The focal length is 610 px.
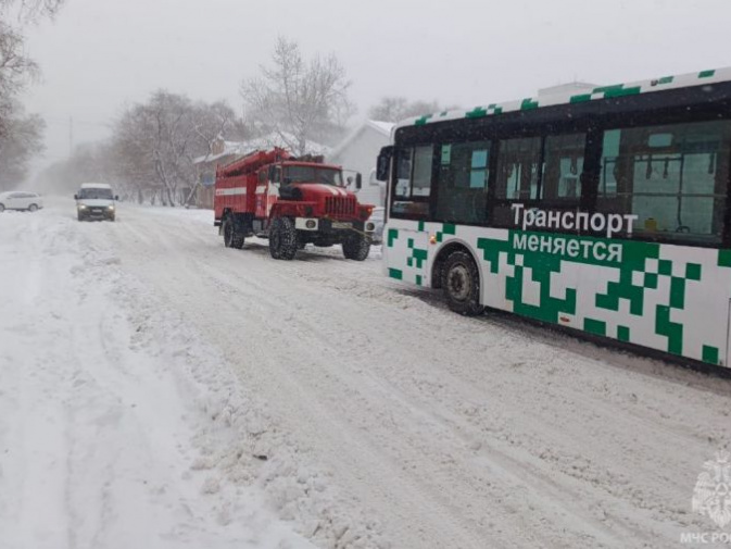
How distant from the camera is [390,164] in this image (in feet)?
34.4

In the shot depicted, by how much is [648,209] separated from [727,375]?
1854mm

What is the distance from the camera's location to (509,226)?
7842 mm

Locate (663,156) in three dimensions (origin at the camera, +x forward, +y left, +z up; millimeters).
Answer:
(5913, -2967, 1181)

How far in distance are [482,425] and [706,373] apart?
2918mm

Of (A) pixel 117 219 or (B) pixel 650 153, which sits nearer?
(B) pixel 650 153

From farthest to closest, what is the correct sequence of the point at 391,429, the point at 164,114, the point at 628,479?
1. the point at 164,114
2. the point at 391,429
3. the point at 628,479

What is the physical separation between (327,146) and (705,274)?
191ft

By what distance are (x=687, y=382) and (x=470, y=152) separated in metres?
4.25

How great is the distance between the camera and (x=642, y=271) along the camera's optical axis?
19.9 feet

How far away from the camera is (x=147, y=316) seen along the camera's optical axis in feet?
26.2

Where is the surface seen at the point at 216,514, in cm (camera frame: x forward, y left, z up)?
(335, 81, -131)

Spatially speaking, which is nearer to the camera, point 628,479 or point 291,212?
point 628,479

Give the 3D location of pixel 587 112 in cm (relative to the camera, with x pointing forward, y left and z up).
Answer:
(681, -253, 185)

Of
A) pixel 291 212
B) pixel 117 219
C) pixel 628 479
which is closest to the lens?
pixel 628 479

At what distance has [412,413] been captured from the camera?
4.89 metres

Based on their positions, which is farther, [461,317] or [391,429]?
[461,317]

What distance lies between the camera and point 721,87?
5453mm

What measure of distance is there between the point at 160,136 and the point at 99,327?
6100cm

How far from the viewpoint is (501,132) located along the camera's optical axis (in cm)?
803

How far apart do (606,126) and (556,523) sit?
4.69m

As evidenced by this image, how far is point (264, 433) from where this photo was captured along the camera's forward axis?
4.44 meters

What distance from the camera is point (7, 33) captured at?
2229 centimetres
